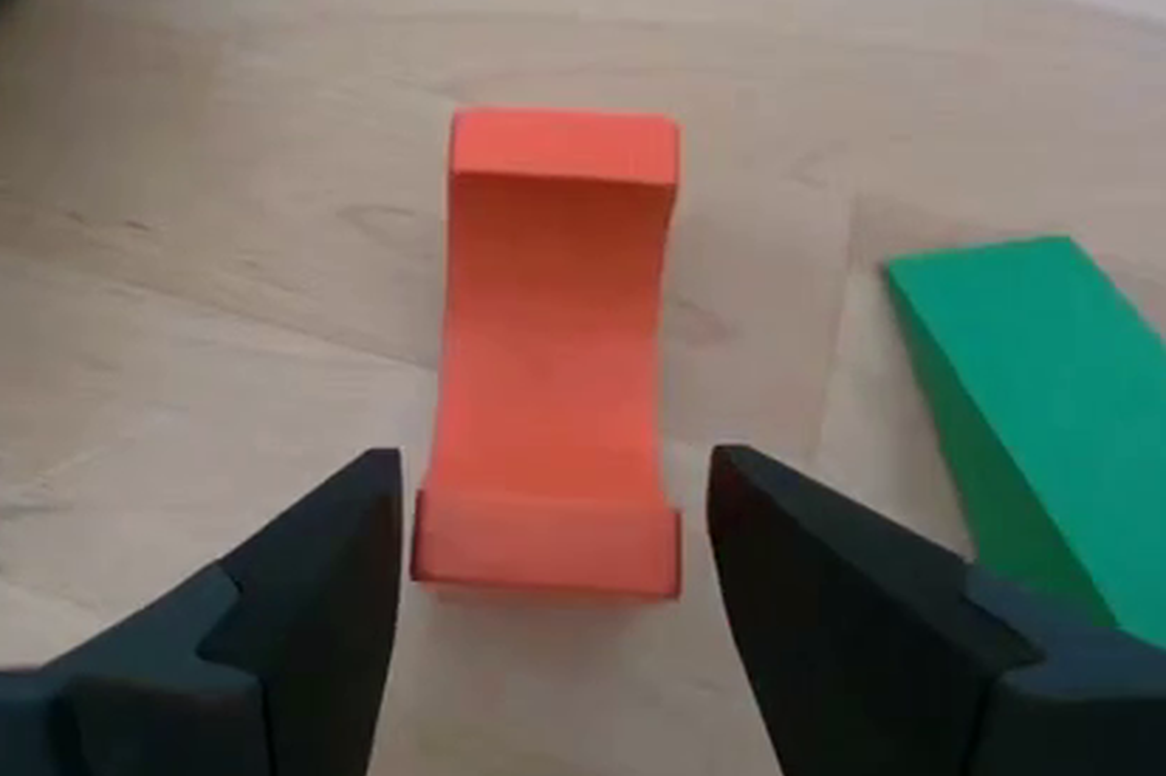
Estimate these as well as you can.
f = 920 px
- Would the curved block at pixel (551, 351) be narrow enough for fingers opened to 18mm?
- no
- Someone wants to drag the flat green block at pixel (1099, 424) to the curved block at pixel (551, 351). Do they drag it right or left in the picture?
- left
